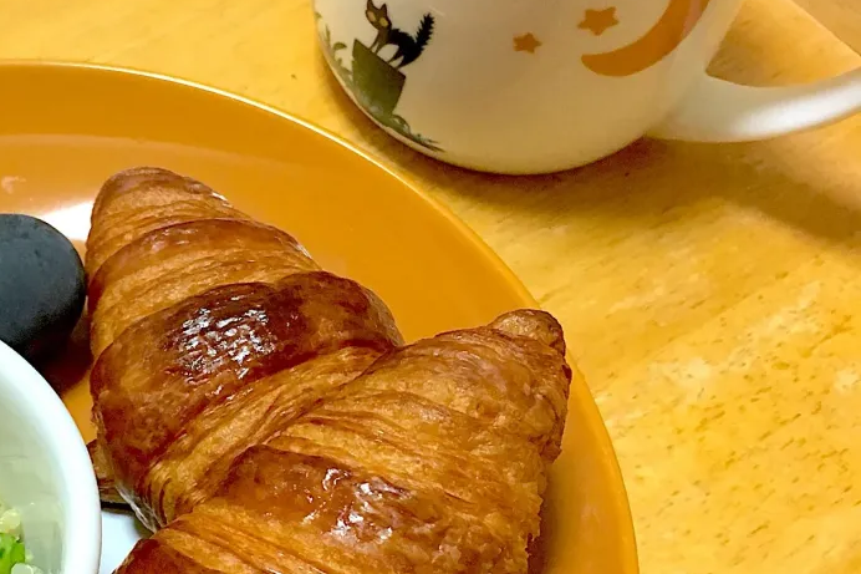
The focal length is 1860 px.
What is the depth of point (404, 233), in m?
0.36
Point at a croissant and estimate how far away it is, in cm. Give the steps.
Position in the image: (205, 338)
Opposite edges: (171, 519), (225, 201)
Size in the image = sqrt((225 - 171)^2 + (519 - 201)^2) = 323 px
True size ≈ 5.5 cm
Distance = focal length * true size / size in the image = 1860 * 5.5 / 323 = 31.7 cm
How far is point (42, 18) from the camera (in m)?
0.40
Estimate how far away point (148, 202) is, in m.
0.34
